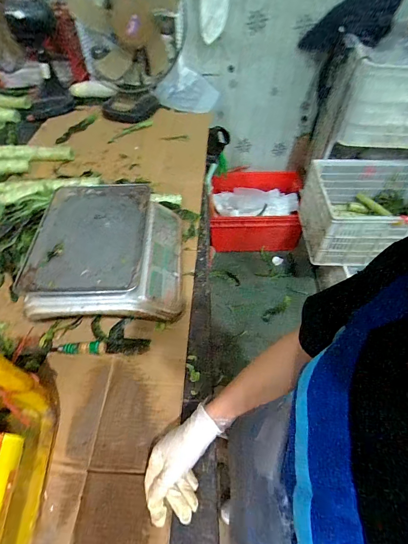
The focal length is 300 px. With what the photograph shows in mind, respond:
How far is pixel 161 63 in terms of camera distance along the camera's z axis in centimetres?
101.4

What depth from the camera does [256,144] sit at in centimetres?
141.3

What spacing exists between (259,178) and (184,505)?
1.463 meters

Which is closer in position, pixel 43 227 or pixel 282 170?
pixel 43 227

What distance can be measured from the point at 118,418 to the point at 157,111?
990mm

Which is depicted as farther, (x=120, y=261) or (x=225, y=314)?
(x=225, y=314)

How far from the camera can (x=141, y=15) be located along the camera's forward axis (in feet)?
2.769

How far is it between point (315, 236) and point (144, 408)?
94.7 centimetres

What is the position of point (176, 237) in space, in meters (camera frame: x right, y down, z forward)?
(-0.069, -0.087, 0.765)

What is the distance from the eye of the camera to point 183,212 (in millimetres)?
826

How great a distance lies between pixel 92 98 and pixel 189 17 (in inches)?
19.24

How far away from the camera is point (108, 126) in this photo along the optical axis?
1.065m

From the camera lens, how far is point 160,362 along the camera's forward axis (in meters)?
0.613

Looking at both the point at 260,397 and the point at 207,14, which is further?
the point at 207,14

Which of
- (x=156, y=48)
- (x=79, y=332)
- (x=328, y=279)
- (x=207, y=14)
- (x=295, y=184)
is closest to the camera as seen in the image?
(x=79, y=332)

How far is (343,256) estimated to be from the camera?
1.171m

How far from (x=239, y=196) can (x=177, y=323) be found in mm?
1064

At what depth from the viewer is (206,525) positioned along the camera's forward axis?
0.459m

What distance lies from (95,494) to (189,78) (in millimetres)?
1218

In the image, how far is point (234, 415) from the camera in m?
0.462

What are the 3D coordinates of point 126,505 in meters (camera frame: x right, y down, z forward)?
(-0.123, 0.368, 0.478)

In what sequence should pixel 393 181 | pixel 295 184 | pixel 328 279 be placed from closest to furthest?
pixel 393 181, pixel 328 279, pixel 295 184

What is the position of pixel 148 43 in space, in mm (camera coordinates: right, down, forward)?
(-170, -696, 925)
